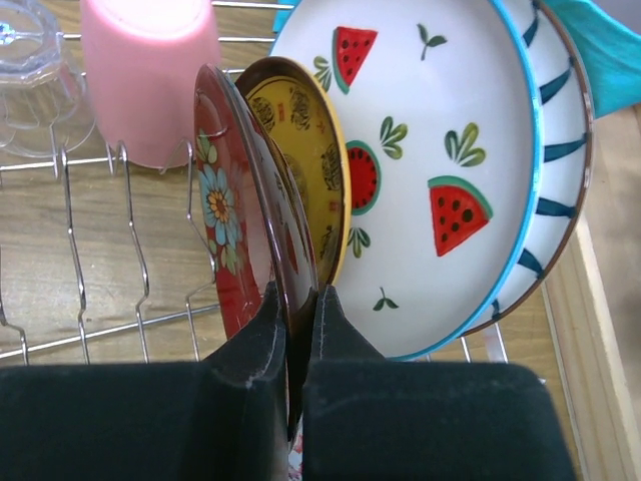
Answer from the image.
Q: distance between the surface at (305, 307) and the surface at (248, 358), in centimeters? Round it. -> 4 cm
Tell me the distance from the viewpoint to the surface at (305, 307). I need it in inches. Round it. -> 5 in
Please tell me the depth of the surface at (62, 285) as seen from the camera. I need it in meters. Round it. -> 0.25 m
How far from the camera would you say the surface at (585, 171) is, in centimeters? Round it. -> 15 cm
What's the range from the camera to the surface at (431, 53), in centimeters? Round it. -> 17 cm
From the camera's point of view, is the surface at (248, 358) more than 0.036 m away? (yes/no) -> Yes
